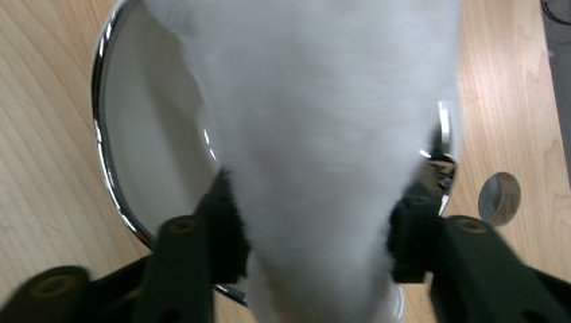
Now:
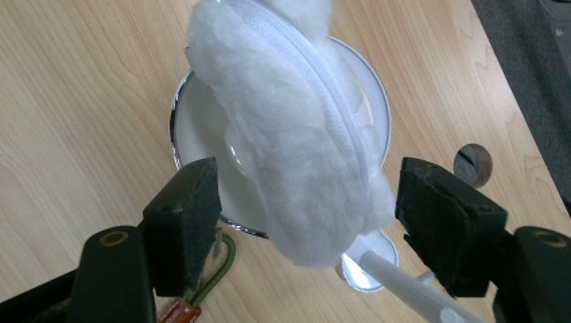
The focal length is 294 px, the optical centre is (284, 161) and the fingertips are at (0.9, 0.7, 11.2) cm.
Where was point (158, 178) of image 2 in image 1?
[78, 172]
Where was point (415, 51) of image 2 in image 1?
[463, 47]
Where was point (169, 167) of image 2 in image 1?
[96, 159]
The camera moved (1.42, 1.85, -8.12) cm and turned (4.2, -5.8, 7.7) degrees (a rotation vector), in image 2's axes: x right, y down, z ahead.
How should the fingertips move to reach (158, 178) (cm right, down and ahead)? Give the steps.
In image 1: (78, 172)
Lens distortion: small
Without the rotation = (78, 172) rotated by (-4.2, 5.8, -7.7) degrees = (122, 216)
Parallax in y = 216 - 178 = 38 px
Pixels from centre = 216 - 161 = 55 px
Depth = (focal length * move down - pixels from centre * move ahead) / parallax = (294 * 1.85 - 55 * (-8.12)) / 38 = (543.9 - (-446.6)) / 38 = 990.5 / 38 = 26.1 cm
Right of the camera = (x - centre x) * depth / focal length = (158 - 284) * 26.1 / 294 = -11.2 cm
Down from the camera = (y - centre y) * depth / focal length = (178 - 161) * 26.1 / 294 = 1.5 cm
From the fingertips = (right, down, depth) - fingertips = (-11.2, 1.5, 26.1) - (0.9, 0.7, 11.2) = (-12.1, 0.8, 14.9) cm
Would closing now pinch that exact spot? no
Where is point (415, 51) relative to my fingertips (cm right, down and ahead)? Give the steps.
In image 1: (463, 47)
Lens distortion: small
Without the rotation = (463, 47) rotated by (-4.2, 5.8, -7.7) degrees = (484, 39)
Parallax in x = 484 - 415 = 69 px
Pixels from centre = 484 - 284 = 200 px
Depth = (focal length * move right - pixels from centre * move ahead) / parallax = (294 * 1.42 - 200 * (-8.12)) / 69 = (417.48 - (-1624)) / 69 = 2041.48 / 69 = 29.6 cm
Right of the camera = (x - centre x) * depth / focal length = (415 - 284) * 29.6 / 294 = 13.2 cm
Down from the camera = (y - centre y) * depth / focal length = (51 - 161) * 29.6 / 294 = -11.1 cm
From the fingertips = (right, down, depth) - fingertips = (13.2, -11.1, 29.6) - (0.9, 0.7, 11.2) = (12.3, -11.8, 18.4) cm
Would closing now pinch that exact spot? no
